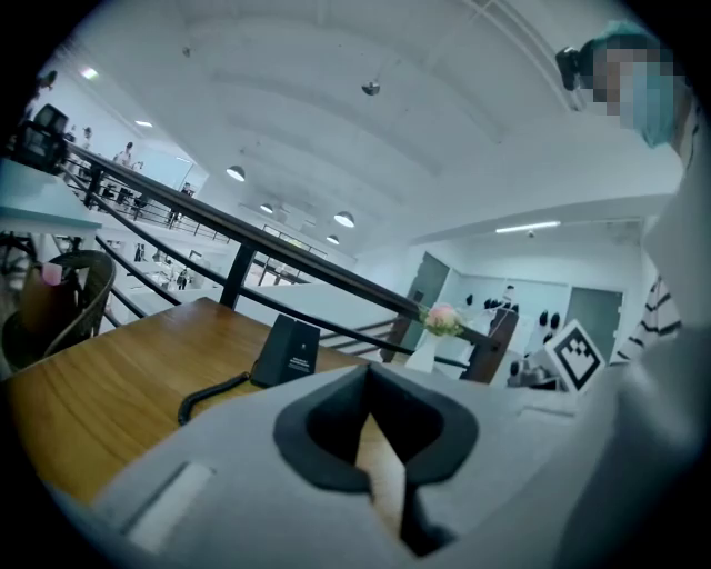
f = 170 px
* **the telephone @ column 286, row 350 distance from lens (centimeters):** 34
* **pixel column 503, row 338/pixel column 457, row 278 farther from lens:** pixel column 457, row 278
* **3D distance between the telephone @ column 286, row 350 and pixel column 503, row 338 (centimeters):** 154
